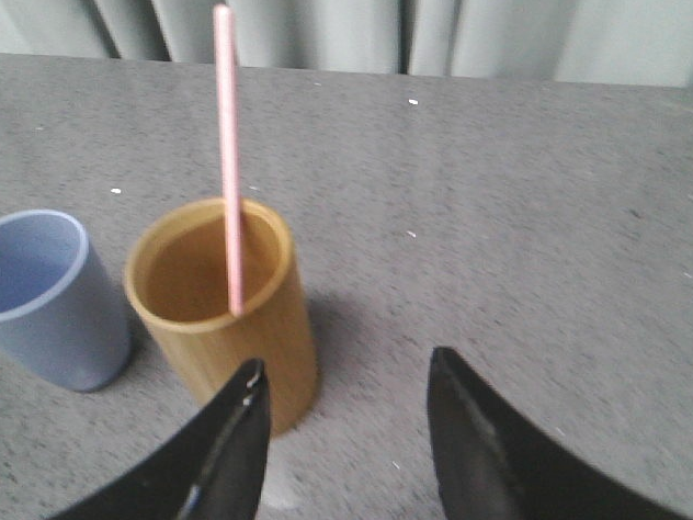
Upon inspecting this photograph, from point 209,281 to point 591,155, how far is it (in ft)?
1.18

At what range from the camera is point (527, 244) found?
423 millimetres

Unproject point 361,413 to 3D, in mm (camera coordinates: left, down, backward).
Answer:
(-9, 95, -341)

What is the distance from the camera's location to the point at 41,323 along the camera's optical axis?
0.931ft

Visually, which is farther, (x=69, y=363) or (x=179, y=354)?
(x=69, y=363)

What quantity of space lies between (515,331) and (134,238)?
308 mm

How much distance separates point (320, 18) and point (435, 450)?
55.9cm

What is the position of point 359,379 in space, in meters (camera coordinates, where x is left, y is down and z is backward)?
(-0.008, 0.078, -0.356)

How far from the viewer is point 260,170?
1.628ft

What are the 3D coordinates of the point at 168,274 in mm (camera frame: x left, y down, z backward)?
(93, 8, -284)

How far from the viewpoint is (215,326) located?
0.23 m

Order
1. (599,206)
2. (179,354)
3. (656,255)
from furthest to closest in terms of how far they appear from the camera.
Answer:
(599,206) > (656,255) > (179,354)

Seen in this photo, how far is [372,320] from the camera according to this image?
1.262ft

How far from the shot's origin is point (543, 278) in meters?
0.40

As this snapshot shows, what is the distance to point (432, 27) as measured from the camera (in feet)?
1.78

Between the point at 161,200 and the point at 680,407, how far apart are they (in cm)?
41.8

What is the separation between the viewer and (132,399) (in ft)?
1.17

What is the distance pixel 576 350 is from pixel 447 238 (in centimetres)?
12.6

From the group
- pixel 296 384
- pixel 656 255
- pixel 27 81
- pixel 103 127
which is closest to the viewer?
pixel 296 384

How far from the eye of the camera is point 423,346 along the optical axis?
37.0cm

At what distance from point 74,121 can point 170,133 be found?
11.0 centimetres
